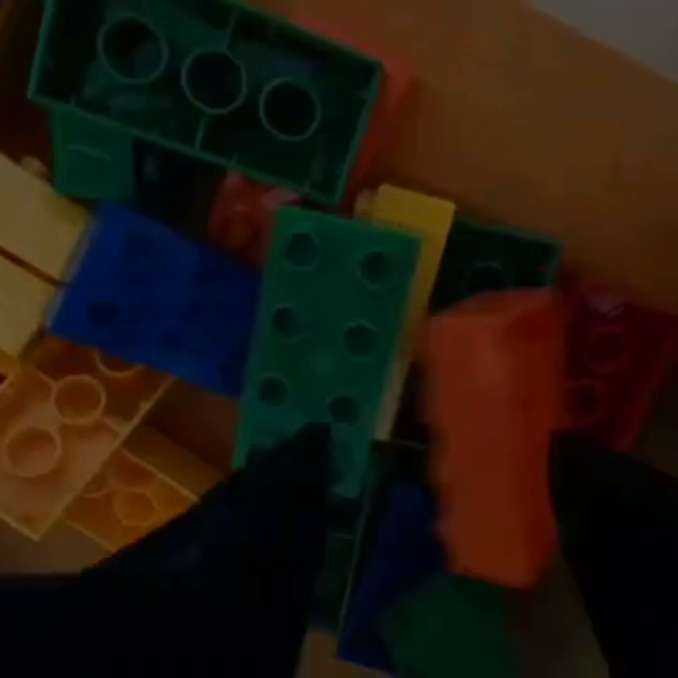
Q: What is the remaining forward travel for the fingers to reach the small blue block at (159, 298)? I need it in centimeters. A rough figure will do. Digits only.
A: 4
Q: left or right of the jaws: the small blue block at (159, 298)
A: left
